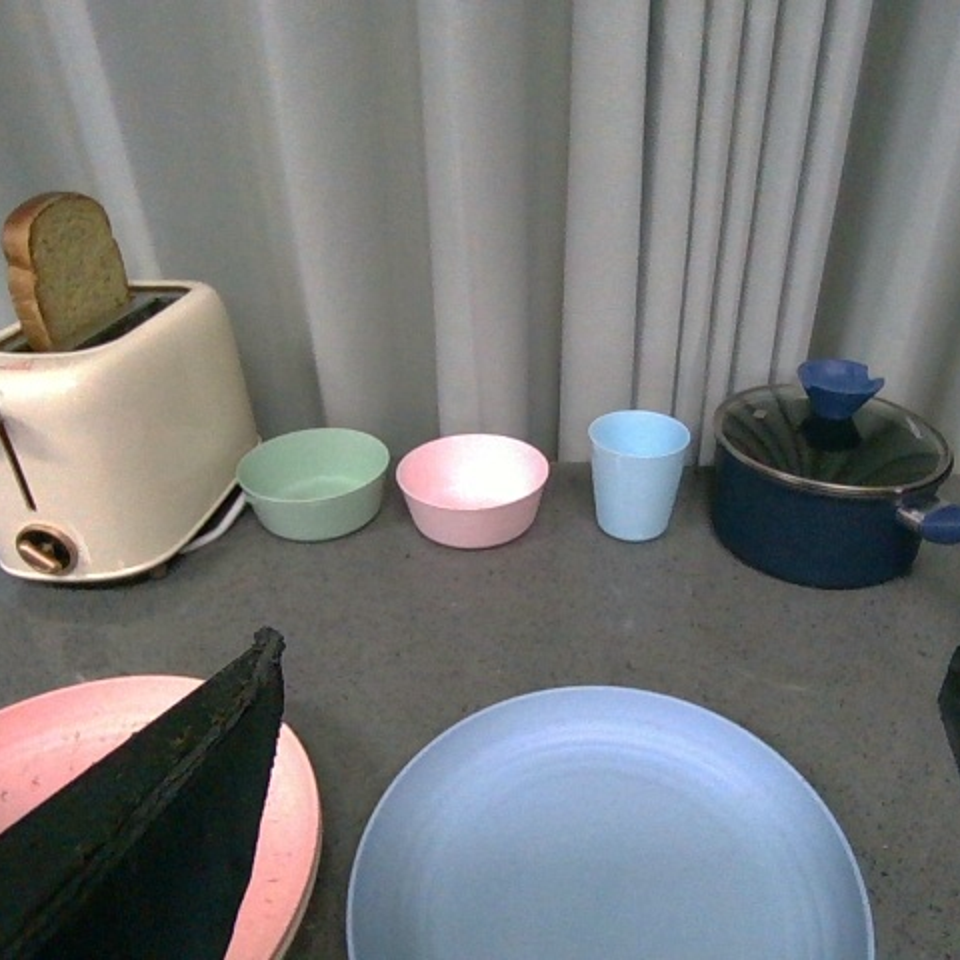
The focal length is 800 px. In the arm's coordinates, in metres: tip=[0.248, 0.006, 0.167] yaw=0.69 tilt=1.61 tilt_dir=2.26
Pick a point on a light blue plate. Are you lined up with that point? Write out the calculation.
Light blue plate: at (611, 843)
Where the gripper would land if it went straight down: below the image
Offset right in the image: about 0.017 m
Offset up in the image: about 0.181 m
Image right, in the arm's axes = (cos(yaw), sin(yaw)) = (cos(0.69), sin(0.69)) = (0.771, 0.637)
Image up, in the arm's axes = (-sin(yaw), cos(yaw)) = (-0.637, 0.771)
Move = offset right * image right + offset up * image up = 0.017 * (0.771, 0.637) + 0.181 * (-0.637, 0.771) = (-0.102, 0.150) m
New position = tip + move = (0.248, 0.006) + (-0.102, 0.150) = (0.146, 0.156) m
Distance to move = sqrt((-0.102)^2 + 0.150^2) = 0.181 m
Lined up (within 0.02 m)? 0.181 >= 0.02, so no
